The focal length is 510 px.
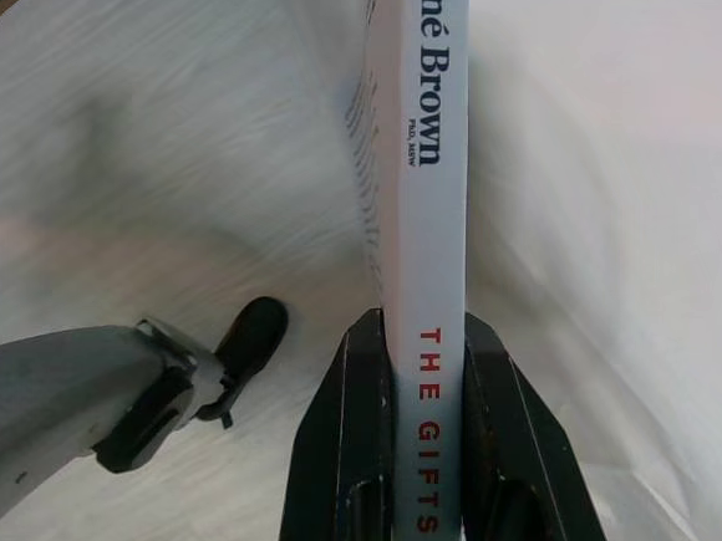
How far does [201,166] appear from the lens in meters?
0.67

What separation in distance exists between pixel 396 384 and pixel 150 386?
0.33m

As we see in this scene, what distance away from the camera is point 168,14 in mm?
675

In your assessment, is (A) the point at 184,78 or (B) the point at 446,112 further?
(A) the point at 184,78

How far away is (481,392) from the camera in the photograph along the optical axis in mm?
68

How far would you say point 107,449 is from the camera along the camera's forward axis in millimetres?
331

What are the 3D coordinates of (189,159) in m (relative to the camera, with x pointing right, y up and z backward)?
(-0.226, 0.147, -0.668)

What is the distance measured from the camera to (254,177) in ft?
2.16

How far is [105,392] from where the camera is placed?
0.31 m

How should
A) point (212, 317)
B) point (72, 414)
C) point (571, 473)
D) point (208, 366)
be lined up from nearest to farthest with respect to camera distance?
point (571, 473) < point (72, 414) < point (208, 366) < point (212, 317)

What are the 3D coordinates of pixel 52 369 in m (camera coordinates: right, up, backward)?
(-0.167, -0.054, -0.279)

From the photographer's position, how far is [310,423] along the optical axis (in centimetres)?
7.4

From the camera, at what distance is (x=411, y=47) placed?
6.9cm

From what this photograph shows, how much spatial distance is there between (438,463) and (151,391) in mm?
326

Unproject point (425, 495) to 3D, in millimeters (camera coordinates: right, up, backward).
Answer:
(10, -34, -77)

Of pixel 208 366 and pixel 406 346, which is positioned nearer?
pixel 406 346

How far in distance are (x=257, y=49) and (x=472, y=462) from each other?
68.4cm

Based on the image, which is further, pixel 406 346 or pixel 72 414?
pixel 72 414

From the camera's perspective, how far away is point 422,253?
7.3cm

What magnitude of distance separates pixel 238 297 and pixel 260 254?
64 mm

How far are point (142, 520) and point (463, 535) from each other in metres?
0.74

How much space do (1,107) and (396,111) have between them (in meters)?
0.83

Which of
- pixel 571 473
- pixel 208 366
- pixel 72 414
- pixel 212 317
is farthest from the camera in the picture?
pixel 212 317
